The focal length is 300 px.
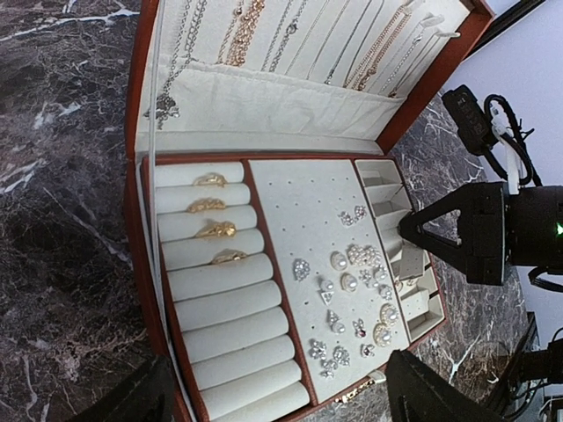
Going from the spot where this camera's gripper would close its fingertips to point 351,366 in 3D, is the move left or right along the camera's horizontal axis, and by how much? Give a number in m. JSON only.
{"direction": "right", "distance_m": 0.046}

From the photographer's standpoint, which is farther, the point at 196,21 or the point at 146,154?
the point at 146,154

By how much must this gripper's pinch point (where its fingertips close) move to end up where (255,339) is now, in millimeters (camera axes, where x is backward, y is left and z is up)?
(-59, 12, -14)

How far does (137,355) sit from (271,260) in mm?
112

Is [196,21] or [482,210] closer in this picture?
[196,21]

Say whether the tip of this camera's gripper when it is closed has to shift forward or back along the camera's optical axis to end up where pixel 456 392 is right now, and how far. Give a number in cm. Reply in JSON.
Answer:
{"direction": "back", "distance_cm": 3.3}

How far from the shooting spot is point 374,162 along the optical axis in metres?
0.24

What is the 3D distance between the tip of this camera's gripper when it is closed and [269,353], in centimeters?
6.4

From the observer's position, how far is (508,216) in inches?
6.16

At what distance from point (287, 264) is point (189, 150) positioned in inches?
3.53

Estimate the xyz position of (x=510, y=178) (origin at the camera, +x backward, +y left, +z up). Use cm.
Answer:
(-16.0, -16.0, 2.3)

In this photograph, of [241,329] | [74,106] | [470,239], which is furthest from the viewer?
[74,106]

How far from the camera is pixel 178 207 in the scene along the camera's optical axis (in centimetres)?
15.9

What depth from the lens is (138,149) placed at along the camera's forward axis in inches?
6.17

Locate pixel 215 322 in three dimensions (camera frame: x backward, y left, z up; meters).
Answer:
(-0.147, 0.030, -0.057)

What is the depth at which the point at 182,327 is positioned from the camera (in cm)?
13.9

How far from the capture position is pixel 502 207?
0.15 meters

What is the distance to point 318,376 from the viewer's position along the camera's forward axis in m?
0.16

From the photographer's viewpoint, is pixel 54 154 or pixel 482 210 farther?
pixel 54 154

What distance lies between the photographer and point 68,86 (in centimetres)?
20.4

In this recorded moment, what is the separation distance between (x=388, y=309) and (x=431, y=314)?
63mm

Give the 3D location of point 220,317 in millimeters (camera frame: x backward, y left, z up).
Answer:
(-149, 28, -55)

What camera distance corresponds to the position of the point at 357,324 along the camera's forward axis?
18.0 centimetres

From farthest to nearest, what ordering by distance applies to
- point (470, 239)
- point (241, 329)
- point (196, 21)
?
point (470, 239), point (241, 329), point (196, 21)

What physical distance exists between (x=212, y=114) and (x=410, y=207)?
7.08 inches

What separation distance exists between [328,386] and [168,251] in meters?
0.12

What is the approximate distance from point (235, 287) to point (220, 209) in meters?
0.04
